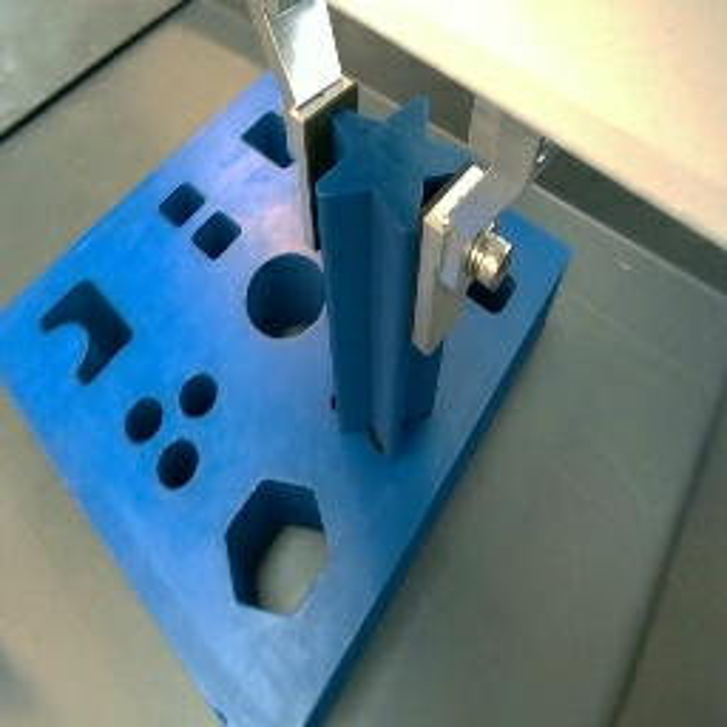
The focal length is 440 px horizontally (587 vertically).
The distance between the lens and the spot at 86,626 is 0.222 metres.
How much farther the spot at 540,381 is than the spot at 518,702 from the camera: 0.066 metres.
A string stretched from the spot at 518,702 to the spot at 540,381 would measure 0.132 metres.
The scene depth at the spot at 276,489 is 0.202 metres.
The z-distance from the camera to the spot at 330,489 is 0.191 metres.
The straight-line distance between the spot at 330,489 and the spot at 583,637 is 0.133 metres.
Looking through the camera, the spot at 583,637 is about 0.209 metres away.
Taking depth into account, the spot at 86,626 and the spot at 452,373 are 0.207 metres apart.
